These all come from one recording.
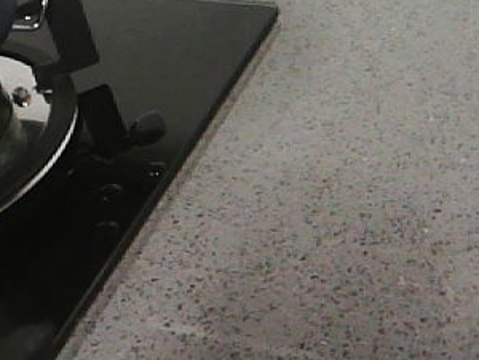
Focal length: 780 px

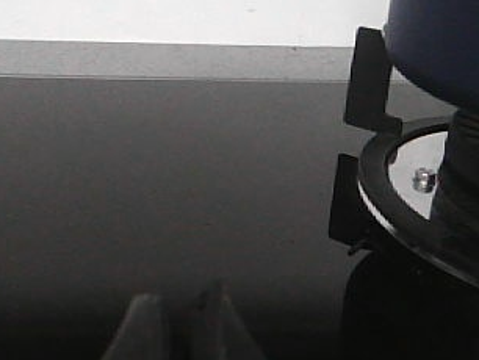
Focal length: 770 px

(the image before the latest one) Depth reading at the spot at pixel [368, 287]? 32.1 cm
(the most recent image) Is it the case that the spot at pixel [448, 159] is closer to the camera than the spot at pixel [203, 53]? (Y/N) Y
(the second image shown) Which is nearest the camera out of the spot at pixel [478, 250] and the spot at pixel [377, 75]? the spot at pixel [478, 250]
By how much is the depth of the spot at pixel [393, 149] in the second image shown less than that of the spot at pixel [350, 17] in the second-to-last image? 10.5 cm
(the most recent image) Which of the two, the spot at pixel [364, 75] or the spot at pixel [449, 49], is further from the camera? the spot at pixel [364, 75]
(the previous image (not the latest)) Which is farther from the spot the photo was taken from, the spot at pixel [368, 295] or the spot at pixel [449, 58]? the spot at pixel [449, 58]
